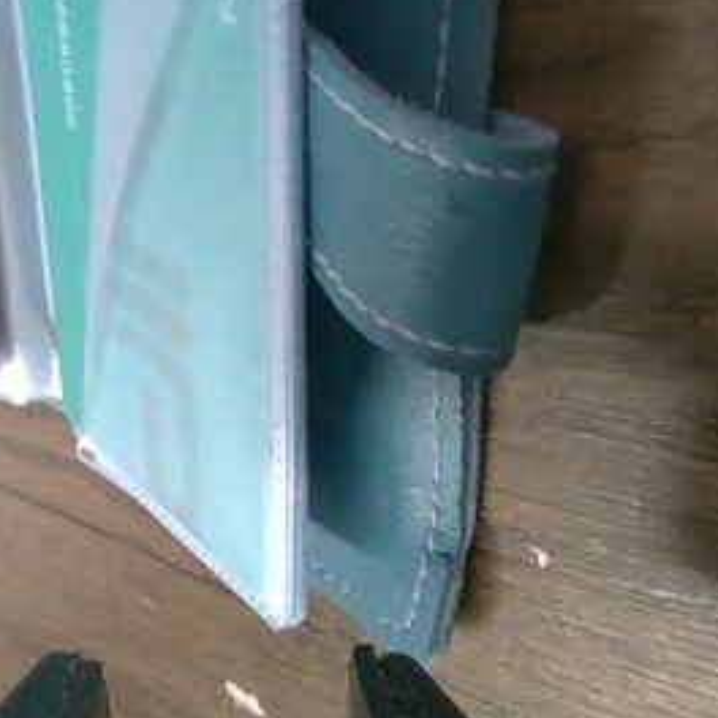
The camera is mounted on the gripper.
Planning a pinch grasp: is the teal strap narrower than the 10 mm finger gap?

nope

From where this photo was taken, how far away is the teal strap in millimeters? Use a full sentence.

The camera sees the teal strap at a depth of 87 mm.

